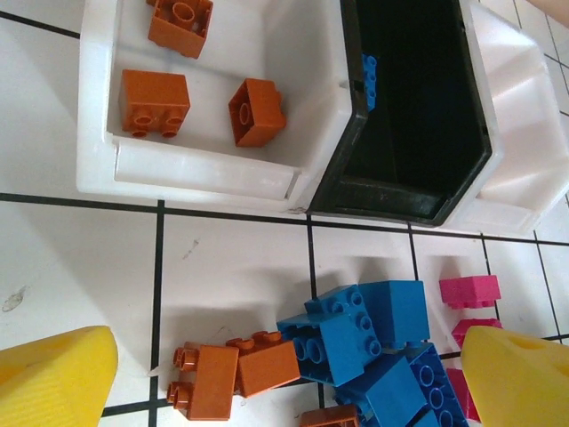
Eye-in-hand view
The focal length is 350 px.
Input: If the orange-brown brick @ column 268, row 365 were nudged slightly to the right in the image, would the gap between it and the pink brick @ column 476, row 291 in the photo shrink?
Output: Yes.
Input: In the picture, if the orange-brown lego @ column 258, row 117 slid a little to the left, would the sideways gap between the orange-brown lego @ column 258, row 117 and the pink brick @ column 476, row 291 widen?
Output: Yes.
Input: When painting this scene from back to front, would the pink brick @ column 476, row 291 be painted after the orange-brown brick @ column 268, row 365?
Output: No.
